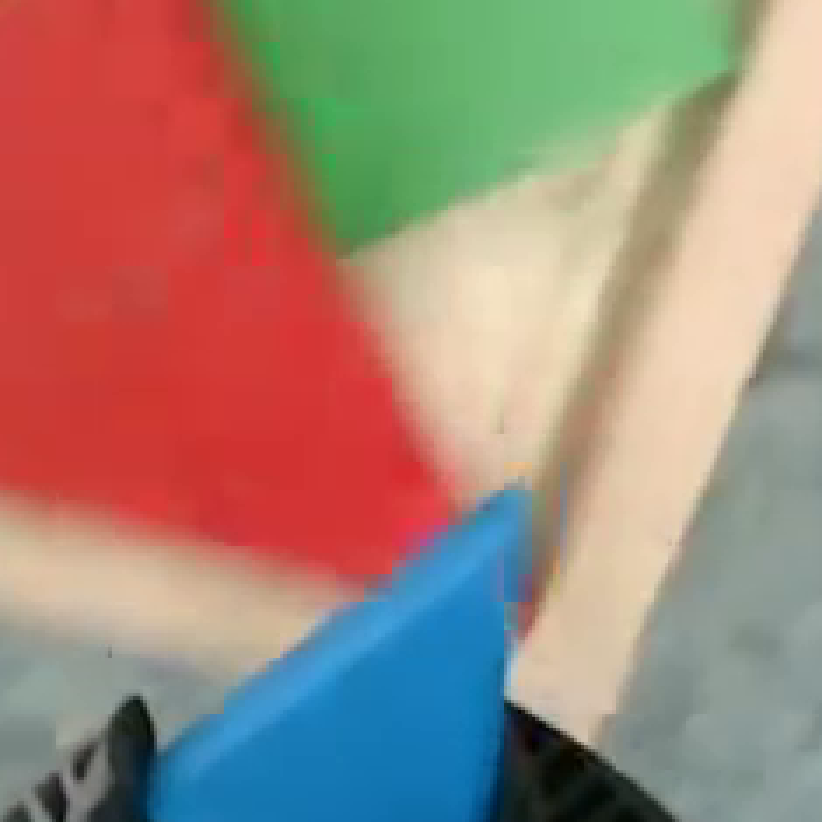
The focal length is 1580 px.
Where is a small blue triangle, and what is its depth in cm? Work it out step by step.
Location: (334, 792)
Edges: (163, 758), (496, 801)
Apparent span = sqrt((496 - 163)**2 + (801 - 758)**2) = 336 px
Real span ~ 2.5 cm
Distance = focal length * real span / apparent span = 1580 * 2.5 / 336 = 11.8 cm
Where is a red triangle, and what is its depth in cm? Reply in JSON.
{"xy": [22, 264], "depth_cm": 13.4}
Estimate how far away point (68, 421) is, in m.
0.139
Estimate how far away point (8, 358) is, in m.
0.137
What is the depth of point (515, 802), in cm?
11.4
